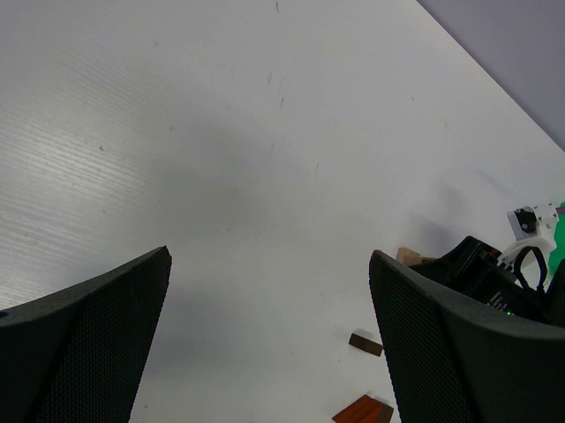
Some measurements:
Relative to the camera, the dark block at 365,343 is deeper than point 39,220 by 16.7 cm.
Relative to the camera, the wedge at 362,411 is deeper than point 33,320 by 35.9 cm.
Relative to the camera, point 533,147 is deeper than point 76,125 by 38.5 cm.
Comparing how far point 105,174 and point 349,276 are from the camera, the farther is point 349,276.
